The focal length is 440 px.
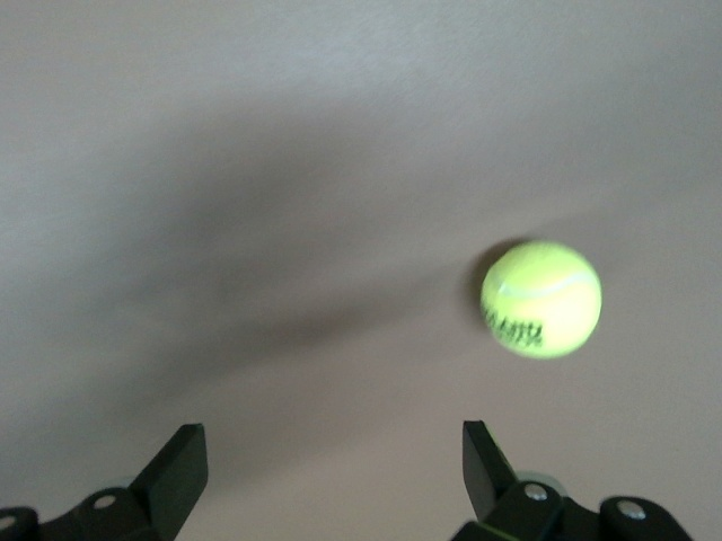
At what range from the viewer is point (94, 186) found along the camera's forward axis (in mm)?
246

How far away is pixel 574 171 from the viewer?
0.893ft

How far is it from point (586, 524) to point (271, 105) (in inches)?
9.05

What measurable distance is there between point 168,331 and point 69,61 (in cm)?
16.1

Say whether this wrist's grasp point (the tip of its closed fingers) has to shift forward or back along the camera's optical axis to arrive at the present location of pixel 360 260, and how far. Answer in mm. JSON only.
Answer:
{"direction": "forward", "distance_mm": 116}

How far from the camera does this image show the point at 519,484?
0.110m

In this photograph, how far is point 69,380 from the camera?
28.8 centimetres

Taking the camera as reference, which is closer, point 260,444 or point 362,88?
point 362,88

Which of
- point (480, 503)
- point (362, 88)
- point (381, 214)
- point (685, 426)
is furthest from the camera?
point (685, 426)

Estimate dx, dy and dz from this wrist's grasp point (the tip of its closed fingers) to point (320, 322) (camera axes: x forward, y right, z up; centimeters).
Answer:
(12.9, -1.8, 2.6)

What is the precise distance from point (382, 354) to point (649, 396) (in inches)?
8.80

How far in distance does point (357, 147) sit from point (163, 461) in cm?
18.9

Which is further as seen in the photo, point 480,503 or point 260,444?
point 260,444

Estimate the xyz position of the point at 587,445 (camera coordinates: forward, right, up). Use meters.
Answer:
(0.360, 0.186, -0.145)

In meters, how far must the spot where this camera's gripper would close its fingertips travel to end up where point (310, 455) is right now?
0.190

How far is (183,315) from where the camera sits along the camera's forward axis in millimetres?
280

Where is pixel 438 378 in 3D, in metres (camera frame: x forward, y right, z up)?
(0.319, 0.054, -0.077)

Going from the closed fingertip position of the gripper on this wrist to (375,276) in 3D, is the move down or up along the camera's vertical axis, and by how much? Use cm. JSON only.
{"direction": "up", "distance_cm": 5.7}

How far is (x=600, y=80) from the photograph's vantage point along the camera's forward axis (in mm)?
254

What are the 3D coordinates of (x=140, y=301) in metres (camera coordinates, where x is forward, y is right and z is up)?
(0.273, -0.141, -0.018)

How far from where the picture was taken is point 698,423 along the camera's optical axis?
1.194 ft

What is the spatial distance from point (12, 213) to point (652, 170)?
0.388m

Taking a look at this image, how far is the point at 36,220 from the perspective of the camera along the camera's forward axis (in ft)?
0.818

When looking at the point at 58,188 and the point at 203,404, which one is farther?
the point at 203,404

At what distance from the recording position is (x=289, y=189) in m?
0.258

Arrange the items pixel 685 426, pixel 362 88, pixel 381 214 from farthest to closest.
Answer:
1. pixel 685 426
2. pixel 381 214
3. pixel 362 88

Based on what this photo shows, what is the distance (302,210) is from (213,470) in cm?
21.4
